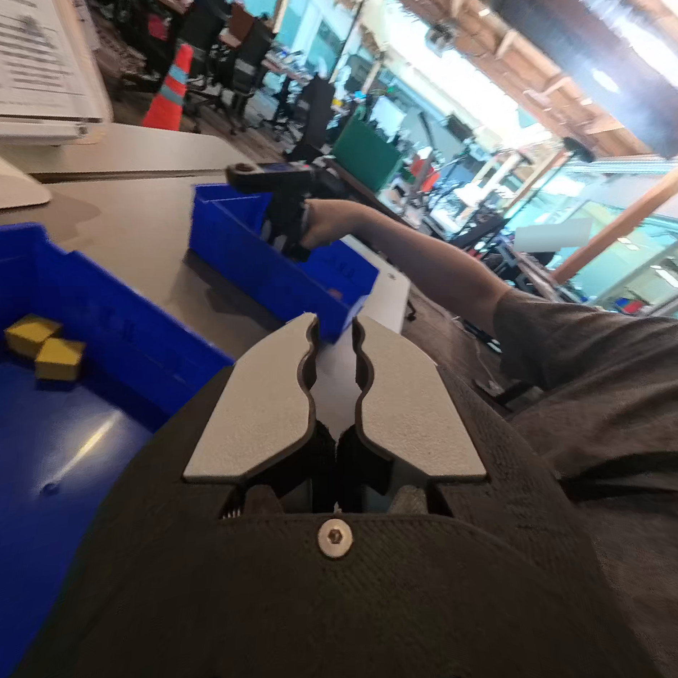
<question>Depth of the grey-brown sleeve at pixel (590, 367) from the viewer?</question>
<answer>~38.0 cm</answer>
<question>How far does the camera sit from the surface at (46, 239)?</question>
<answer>~22.9 cm</answer>
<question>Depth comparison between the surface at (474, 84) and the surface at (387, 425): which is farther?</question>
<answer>the surface at (474, 84)</answer>
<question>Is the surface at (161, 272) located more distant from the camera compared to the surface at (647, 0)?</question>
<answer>no</answer>
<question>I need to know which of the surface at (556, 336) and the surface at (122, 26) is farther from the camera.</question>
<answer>the surface at (122, 26)</answer>
